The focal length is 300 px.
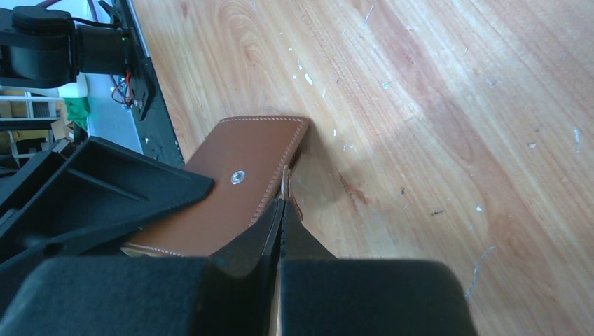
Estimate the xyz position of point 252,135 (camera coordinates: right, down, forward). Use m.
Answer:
(-0.027, -0.020, 0.197)

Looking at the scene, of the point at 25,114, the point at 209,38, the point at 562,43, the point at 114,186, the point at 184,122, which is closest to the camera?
the point at 562,43

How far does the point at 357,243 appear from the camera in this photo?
0.172 m

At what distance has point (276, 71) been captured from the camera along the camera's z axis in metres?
0.207

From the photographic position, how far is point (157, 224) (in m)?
0.168

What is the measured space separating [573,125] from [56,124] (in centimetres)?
511.3

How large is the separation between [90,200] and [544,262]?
0.213 meters

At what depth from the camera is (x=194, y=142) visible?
0.322 m

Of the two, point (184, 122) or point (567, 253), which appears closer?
point (567, 253)

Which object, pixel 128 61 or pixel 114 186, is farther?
pixel 128 61

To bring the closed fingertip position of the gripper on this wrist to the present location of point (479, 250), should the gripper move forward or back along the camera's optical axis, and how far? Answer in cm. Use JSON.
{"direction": "back", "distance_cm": 2.6}

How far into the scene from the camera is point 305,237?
0.095 meters

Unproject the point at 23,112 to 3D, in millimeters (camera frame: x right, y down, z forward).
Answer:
(-3378, -676, 3723)

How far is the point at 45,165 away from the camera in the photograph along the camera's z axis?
0.174m

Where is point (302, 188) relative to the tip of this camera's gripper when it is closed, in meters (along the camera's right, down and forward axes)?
(0.012, -0.005, 0.052)

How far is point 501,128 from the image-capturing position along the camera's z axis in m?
0.113

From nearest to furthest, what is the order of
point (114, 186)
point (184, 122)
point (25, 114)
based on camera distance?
point (114, 186) < point (184, 122) < point (25, 114)

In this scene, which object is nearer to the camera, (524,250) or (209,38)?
(524,250)

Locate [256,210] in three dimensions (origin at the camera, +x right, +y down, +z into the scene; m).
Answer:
(-0.019, 0.022, 0.152)

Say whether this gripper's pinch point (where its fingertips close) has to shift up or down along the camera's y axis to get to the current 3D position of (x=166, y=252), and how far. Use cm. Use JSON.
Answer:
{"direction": "down", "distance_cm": 2.5}

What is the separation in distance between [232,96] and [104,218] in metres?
0.137

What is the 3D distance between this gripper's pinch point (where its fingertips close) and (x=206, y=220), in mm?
42

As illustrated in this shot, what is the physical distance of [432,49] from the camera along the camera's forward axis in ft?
0.421

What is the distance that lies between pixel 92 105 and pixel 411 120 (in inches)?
33.92

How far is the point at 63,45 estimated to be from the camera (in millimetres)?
358

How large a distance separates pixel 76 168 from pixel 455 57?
200 millimetres
